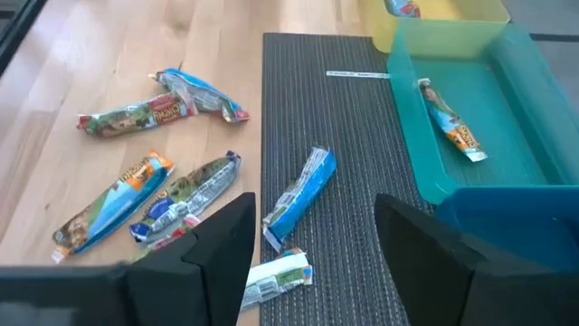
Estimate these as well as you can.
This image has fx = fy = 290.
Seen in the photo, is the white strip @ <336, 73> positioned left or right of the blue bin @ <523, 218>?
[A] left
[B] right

A

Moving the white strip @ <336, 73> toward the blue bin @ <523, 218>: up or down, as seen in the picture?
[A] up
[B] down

B

